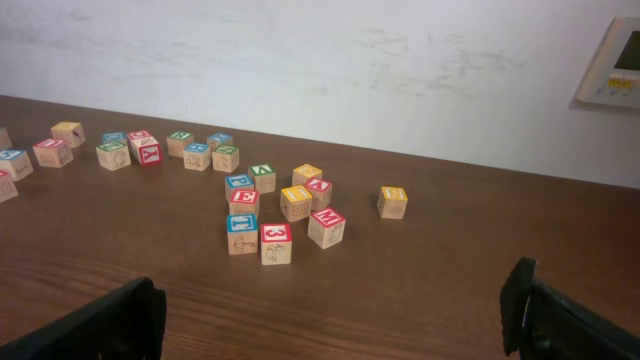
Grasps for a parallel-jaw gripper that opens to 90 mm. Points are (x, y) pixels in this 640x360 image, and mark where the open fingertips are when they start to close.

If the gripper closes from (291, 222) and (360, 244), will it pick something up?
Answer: Yes

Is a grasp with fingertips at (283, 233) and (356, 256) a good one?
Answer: No

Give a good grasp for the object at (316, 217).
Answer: [[295, 241], [353, 226]]

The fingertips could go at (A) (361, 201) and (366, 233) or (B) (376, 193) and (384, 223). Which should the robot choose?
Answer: B

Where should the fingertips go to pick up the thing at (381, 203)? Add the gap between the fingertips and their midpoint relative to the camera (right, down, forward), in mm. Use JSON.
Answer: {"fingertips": [[366, 201], [415, 216]], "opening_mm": 67, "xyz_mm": [98, 40, 436]}

